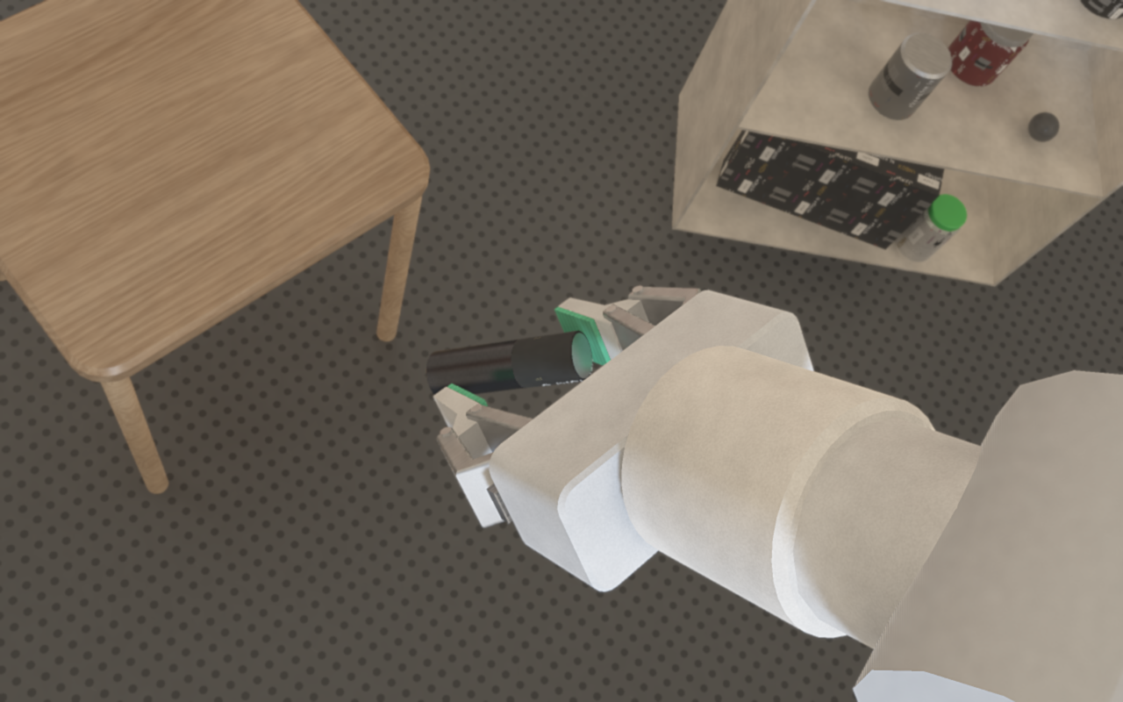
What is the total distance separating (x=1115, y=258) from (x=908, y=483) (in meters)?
1.96

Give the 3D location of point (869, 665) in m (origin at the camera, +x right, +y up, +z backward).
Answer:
(0.075, -0.076, -0.289)

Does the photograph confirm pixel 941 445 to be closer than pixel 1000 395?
Yes

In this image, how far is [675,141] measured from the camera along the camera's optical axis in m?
1.97

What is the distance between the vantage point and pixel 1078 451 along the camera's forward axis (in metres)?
0.28

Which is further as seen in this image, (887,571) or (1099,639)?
(887,571)

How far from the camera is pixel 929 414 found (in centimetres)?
187.1

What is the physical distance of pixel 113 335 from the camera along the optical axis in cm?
118.7

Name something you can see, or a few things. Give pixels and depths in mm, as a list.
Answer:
- battery (512, 363): 493 mm

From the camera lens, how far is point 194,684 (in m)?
1.51

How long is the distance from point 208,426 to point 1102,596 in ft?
4.94

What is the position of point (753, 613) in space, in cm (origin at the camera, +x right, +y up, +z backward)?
(27.3, -37.4, -169.2)

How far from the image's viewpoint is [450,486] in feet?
5.49

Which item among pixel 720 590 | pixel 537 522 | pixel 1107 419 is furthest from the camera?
pixel 720 590

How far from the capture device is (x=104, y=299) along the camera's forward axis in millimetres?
1199

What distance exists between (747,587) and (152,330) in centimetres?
97.0

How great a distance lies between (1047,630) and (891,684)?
0.04 m

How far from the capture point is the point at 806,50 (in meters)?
1.70
